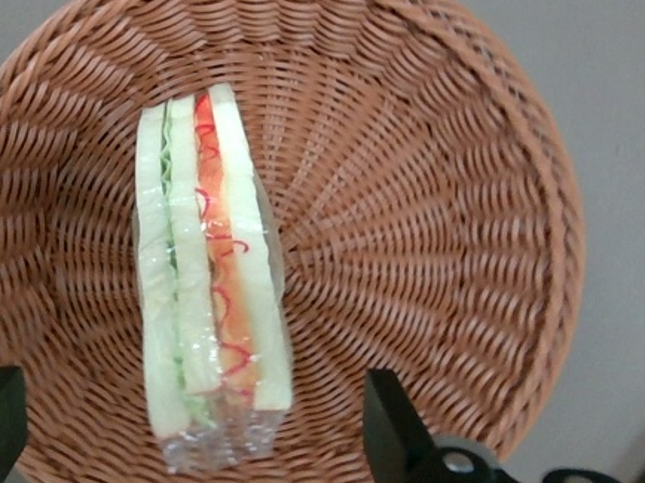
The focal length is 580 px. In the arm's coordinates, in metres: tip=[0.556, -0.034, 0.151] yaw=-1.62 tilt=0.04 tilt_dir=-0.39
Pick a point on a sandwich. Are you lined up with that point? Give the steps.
Sandwich: at (208, 274)
Spot straight below the gripper: (204, 333)
Error right in the image ≈ 0.000 m
Error up in the image ≈ 0.016 m
Image right, in the arm's axes = (cos(yaw), sin(yaw)) = (cos(-1.62), sin(-1.62)) = (-0.049, -0.999)
Image up, in the arm's axes = (-sin(yaw), cos(yaw)) = (0.999, -0.049)
Move = error right · image right + error up · image up = 0.000 · (-0.049, -0.999) + 0.016 · (0.999, -0.049) = (0.016, -0.001) m
Goal = tip + move = (0.556, -0.034) + (0.016, -0.001) = (0.572, -0.035) m
Distance to move = √(0.016² + (-0.001)²) = 0.016 m
Lined up (within 0.02 m)? 0.016 < 0.02, so yes
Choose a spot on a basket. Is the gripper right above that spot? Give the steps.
Basket: at (416, 173)
Spot straight below the gripper: (204, 333)
Error right in the image ≈ 0.104 m
Error up in the image ≈ 0.045 m
Image right, in the arm's axes = (cos(yaw), sin(yaw)) = (cos(-1.62), sin(-1.62)) = (-0.049, -0.999)
Image up, in the arm's axes = (-sin(yaw), cos(yaw)) = (0.999, -0.049)
Move = error right · image right + error up · image up = 0.104 · (-0.049, -0.999) + 0.045 · (0.999, -0.049) = (0.040, -0.106) m
Goal = tip + move = (0.556, -0.034) + (0.040, -0.106) = (0.596, -0.140) m
Distance to move = √(0.040² + (-0.106)²) = 0.113 m
Lined up (within 0.02 m)? 0.113 ≥ 0.02, so no
